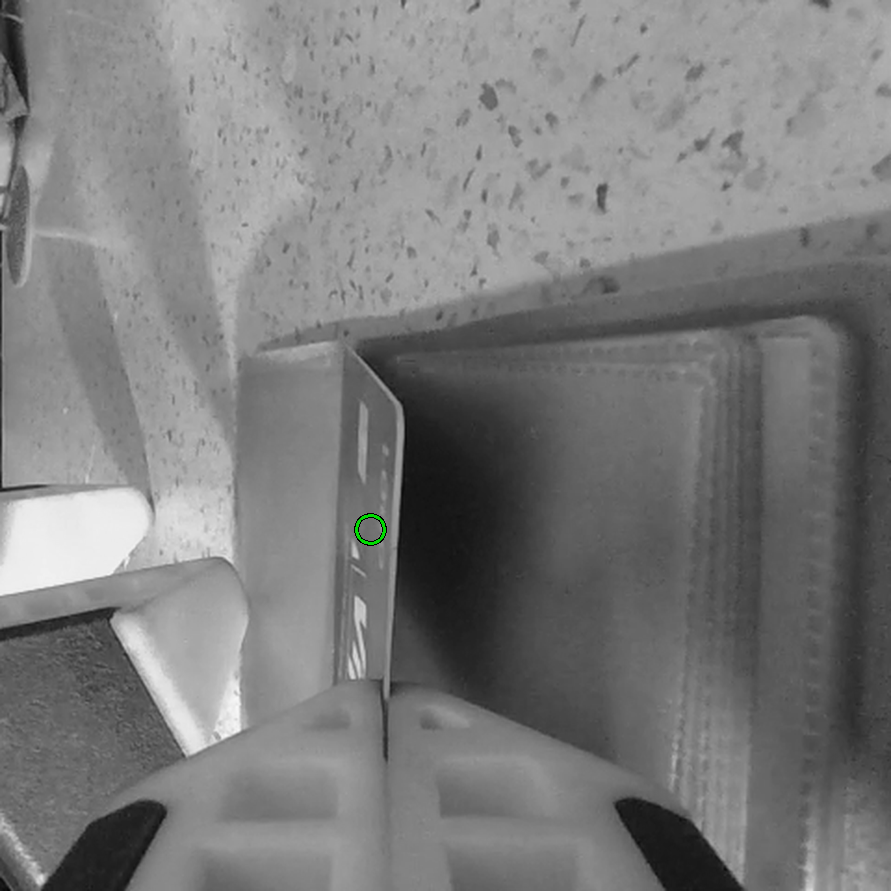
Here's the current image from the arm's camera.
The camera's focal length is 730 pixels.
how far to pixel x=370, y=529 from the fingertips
~3cm.
